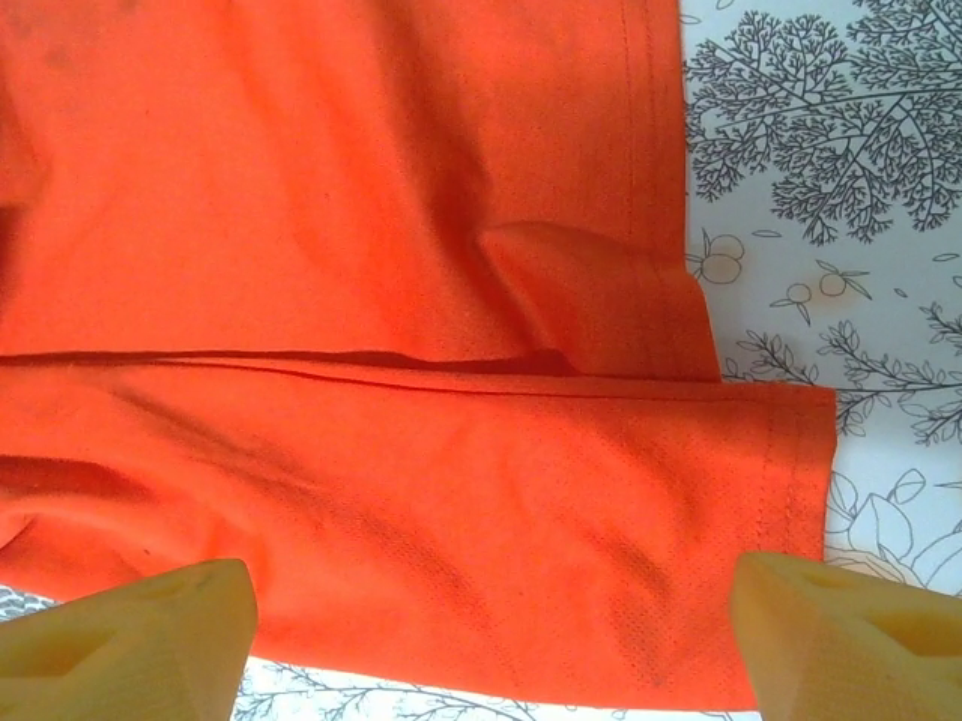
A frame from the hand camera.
how far in front of the tool tip is the orange t-shirt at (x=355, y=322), along the approach
About 12.0 cm
Quick one: lateral offset from the jaws to the orange t-shirt?
Left 4.5 cm
